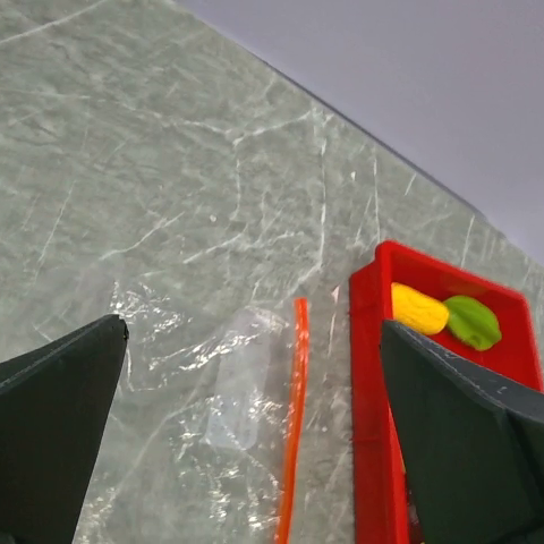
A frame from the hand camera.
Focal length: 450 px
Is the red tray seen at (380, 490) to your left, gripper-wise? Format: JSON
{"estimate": false}
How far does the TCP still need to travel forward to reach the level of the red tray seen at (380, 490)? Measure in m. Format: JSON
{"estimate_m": 0.03}
